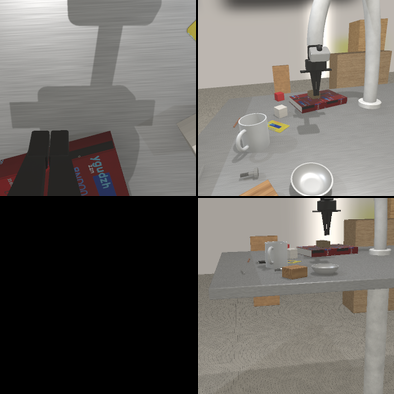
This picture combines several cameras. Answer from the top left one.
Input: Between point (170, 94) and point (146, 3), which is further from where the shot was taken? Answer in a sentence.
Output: Point (170, 94) is the more distant one.
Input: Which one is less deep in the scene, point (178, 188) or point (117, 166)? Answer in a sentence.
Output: Point (117, 166) is closer.
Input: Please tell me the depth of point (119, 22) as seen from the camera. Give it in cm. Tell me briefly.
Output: Close to 22.3 cm.
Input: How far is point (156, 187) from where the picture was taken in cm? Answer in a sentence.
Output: Its depth is about 29.9 cm.
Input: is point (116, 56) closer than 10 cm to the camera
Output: nope
